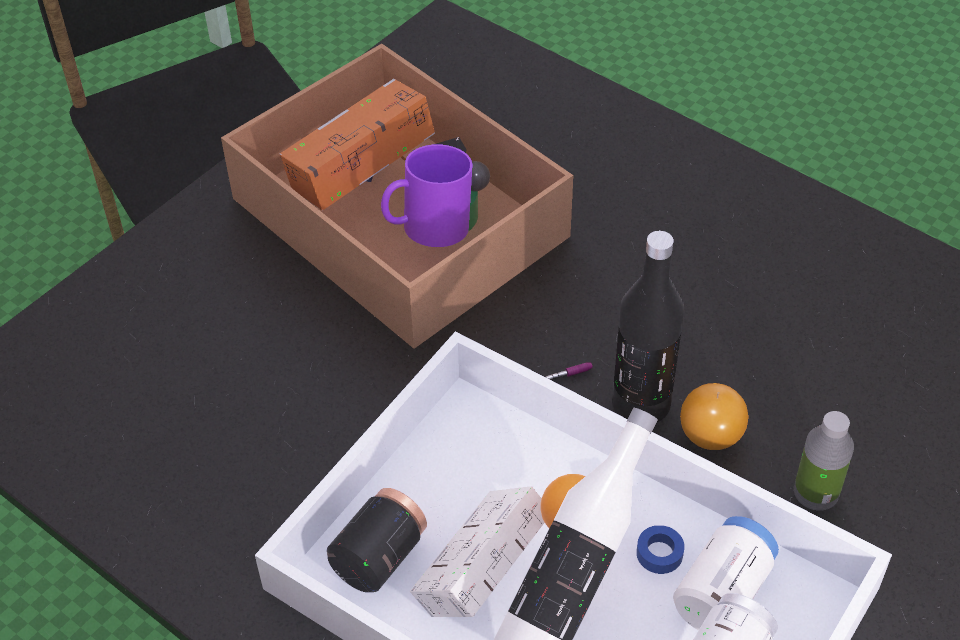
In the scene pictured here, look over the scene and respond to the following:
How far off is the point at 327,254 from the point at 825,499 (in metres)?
0.736

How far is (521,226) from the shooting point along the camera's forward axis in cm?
195.9

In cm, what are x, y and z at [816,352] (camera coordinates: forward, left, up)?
(192.5, -44.7, -4.3)

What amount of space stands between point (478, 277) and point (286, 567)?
0.512m

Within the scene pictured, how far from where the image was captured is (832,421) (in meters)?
1.672

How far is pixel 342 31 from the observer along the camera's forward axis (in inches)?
152.07

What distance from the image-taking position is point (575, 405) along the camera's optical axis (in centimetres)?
178.5

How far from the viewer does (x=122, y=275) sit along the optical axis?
2033 mm

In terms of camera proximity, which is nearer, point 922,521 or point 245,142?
point 922,521

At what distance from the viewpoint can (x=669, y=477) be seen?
69.64 inches

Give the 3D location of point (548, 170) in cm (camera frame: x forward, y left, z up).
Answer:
(200.7, -9.5, 20.7)

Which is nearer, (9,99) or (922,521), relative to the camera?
(922,521)

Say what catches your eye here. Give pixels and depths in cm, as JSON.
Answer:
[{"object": "box", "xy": [357, 143], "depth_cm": 198.9}]

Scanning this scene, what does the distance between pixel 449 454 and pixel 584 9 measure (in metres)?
2.342

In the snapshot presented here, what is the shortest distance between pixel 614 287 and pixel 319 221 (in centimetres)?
41.6

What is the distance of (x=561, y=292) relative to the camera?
2001 millimetres

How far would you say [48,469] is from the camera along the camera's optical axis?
1818 millimetres

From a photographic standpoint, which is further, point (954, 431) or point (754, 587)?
point (954, 431)
